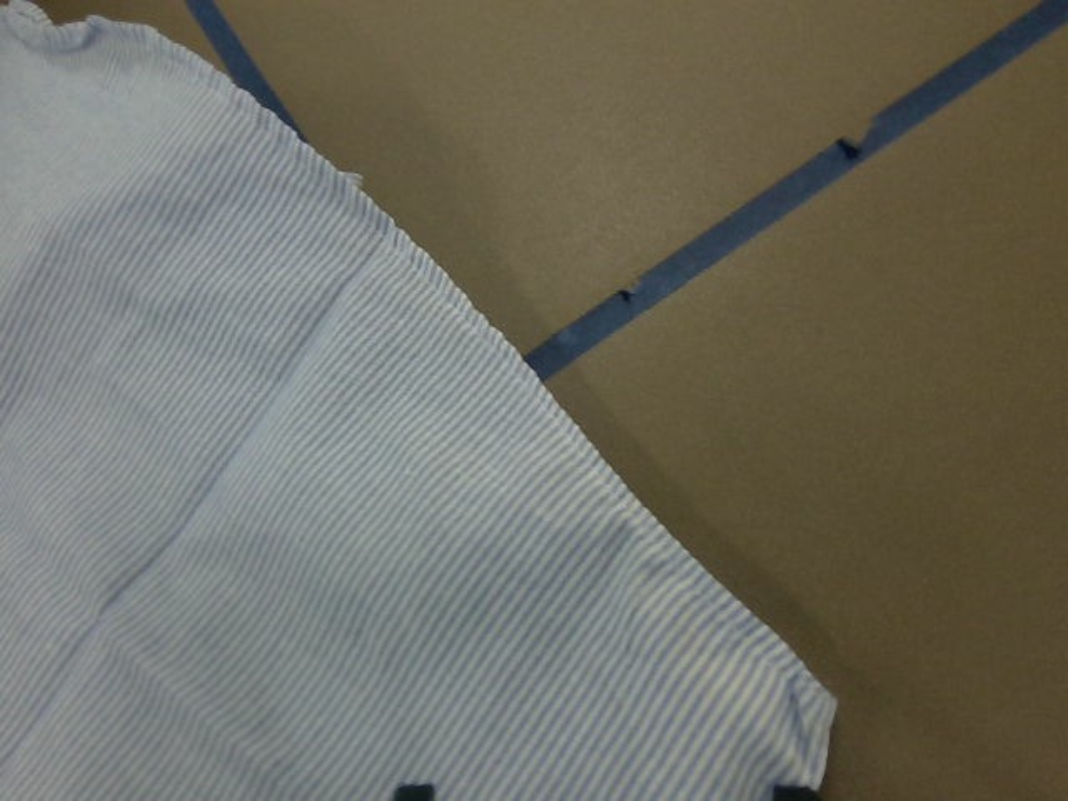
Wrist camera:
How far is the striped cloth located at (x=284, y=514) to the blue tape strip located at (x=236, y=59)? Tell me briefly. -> ~7.4 inches
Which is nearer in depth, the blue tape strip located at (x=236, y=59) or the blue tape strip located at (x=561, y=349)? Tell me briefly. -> the blue tape strip located at (x=561, y=349)
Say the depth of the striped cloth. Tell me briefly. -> Roughly 7.8 inches.
